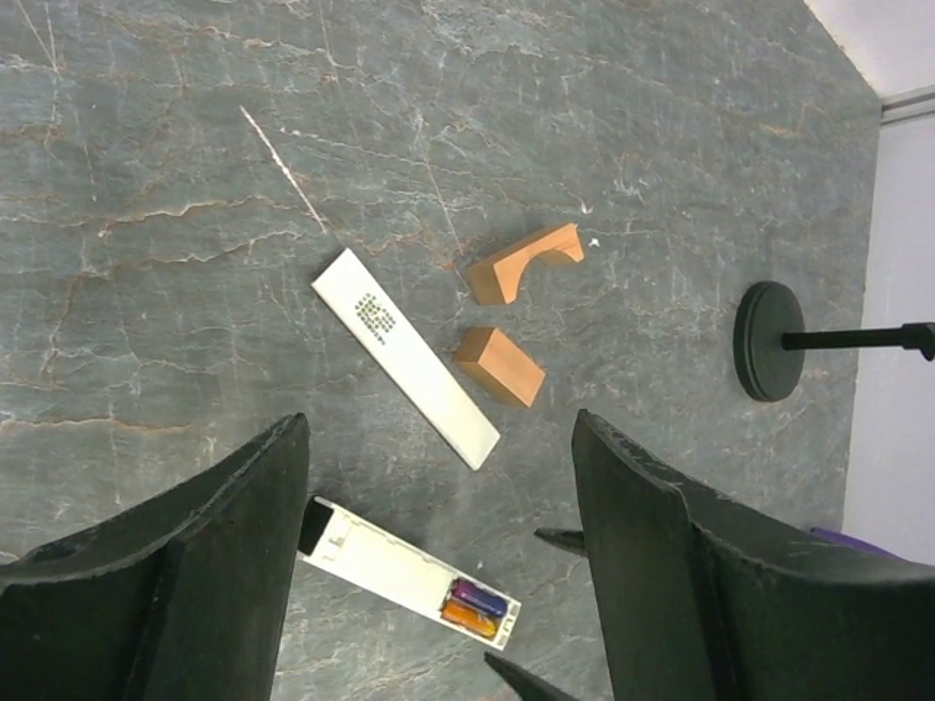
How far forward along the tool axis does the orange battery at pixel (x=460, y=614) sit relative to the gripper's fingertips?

3.1cm

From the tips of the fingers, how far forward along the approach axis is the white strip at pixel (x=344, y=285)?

15.3cm

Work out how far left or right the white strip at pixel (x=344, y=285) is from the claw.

Left 5.2cm

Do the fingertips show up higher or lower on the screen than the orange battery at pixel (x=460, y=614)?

Higher

